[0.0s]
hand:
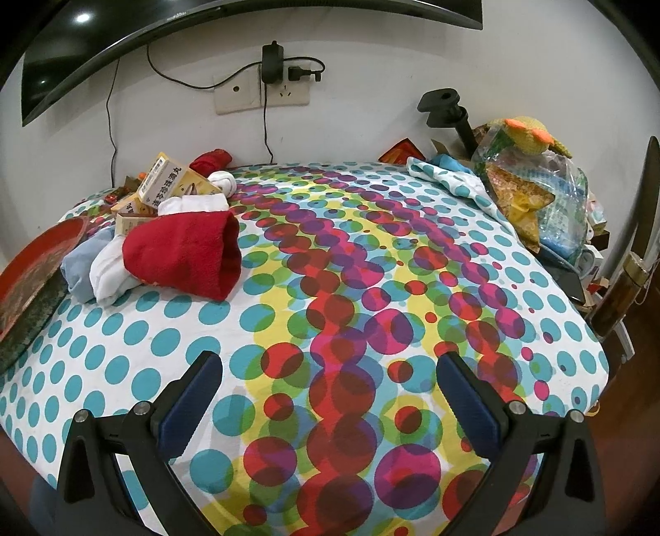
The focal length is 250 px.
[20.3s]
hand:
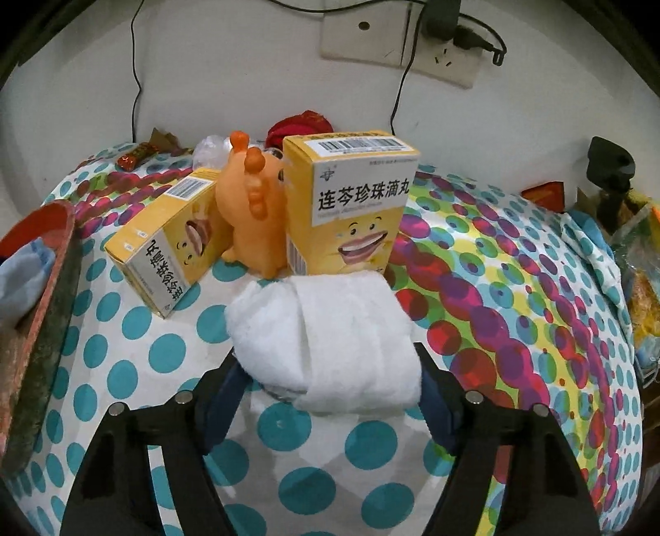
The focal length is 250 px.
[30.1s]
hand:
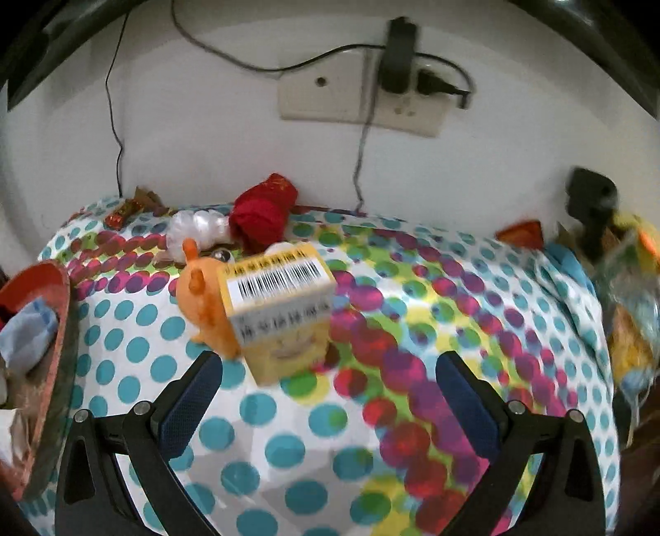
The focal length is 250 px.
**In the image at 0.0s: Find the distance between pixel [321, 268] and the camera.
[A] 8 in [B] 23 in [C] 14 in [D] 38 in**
[A] 8 in

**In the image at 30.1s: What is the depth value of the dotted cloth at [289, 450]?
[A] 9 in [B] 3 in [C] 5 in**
[C] 5 in

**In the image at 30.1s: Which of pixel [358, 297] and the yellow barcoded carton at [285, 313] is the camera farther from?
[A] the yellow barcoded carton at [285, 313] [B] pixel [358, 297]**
[B] pixel [358, 297]

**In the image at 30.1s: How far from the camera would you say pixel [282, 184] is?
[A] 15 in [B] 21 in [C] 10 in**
[C] 10 in

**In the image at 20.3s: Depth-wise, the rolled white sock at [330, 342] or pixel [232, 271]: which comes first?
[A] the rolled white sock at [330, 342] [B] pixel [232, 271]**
[A] the rolled white sock at [330, 342]

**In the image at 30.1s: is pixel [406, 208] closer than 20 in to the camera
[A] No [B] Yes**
[B] Yes

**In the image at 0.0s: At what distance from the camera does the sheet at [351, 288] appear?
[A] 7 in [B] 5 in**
[A] 7 in

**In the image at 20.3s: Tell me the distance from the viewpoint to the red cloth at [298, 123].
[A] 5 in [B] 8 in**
[B] 8 in

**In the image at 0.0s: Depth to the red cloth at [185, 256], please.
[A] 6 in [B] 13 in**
[A] 6 in

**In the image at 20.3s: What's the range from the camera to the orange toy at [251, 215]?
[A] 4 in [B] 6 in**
[A] 4 in

